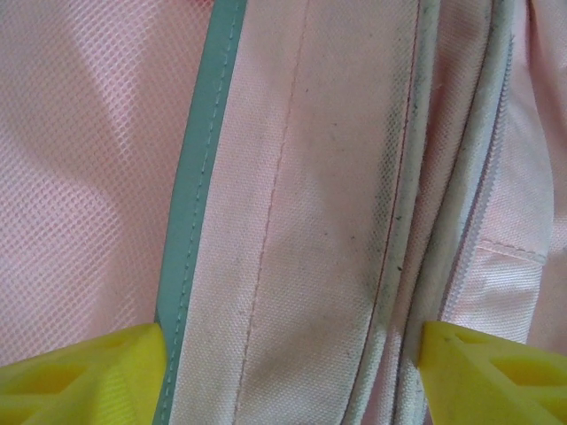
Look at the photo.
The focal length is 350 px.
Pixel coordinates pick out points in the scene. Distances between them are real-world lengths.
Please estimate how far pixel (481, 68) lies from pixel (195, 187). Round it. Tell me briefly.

Roughly 8 cm in a straight line.

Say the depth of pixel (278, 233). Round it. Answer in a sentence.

I'd say 10 cm.

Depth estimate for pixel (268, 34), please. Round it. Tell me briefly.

10 cm, roughly.

